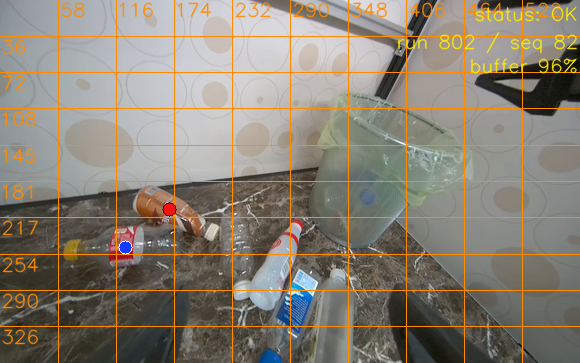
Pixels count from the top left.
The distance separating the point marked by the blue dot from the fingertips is 13.6in.
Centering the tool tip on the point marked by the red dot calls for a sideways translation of 8.9in to the left.
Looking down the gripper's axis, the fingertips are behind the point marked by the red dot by 10.7in.
